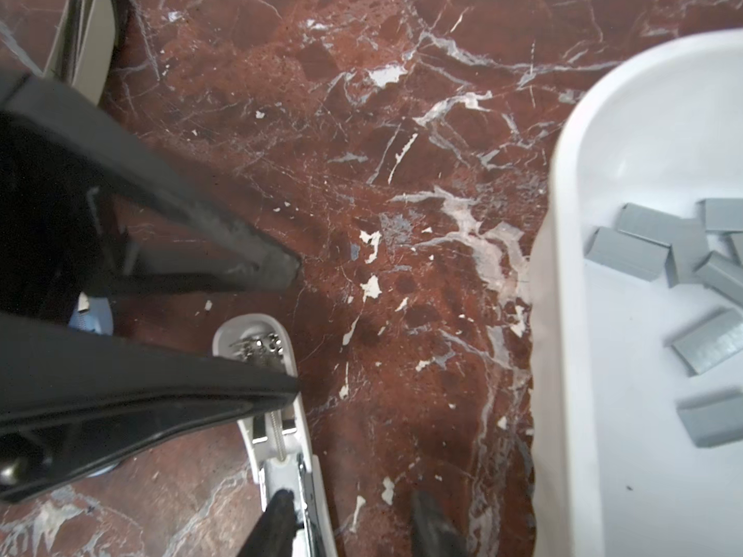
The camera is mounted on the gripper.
<question>Which side of the image, right or left, is nearer to the grey staple strip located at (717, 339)?</question>
<answer>Right.</answer>
<question>If someone wants the gripper to touch the grey staple strip, which way, right or left, should they move it in the camera's view?</question>
<answer>Right.</answer>
